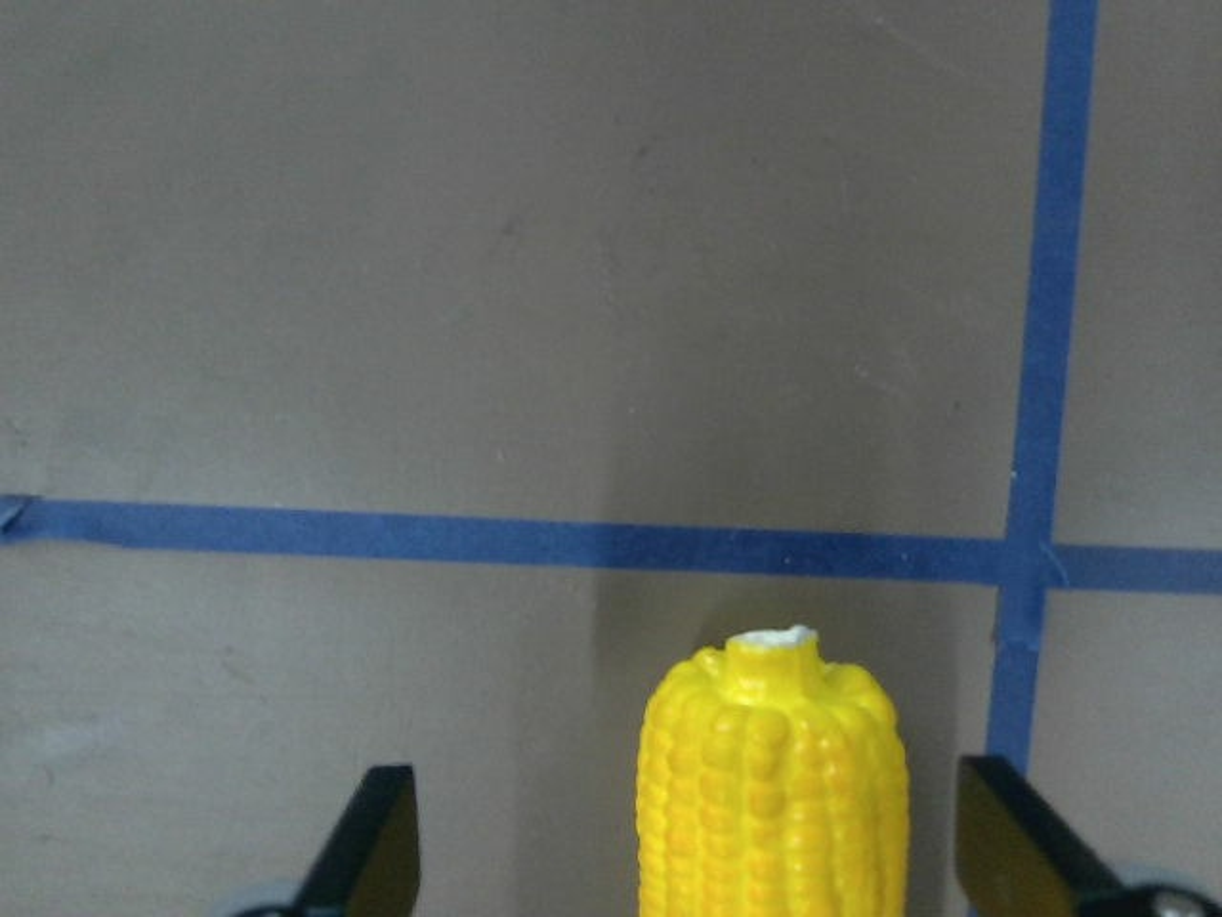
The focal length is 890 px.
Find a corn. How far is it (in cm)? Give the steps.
Position in the image: (770, 765)
Edge pixels: (638, 771), (905, 771)
Size in the image = 905 − 638 = 267 px
True size ≈ 4.8 cm
Distance from the camera = focal length × true size ÷ size in the image = 890 × 4.8 ÷ 267 = 16.0 cm
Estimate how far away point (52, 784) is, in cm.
19.5
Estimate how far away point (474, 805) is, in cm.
19.5
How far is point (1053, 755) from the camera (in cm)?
19.4
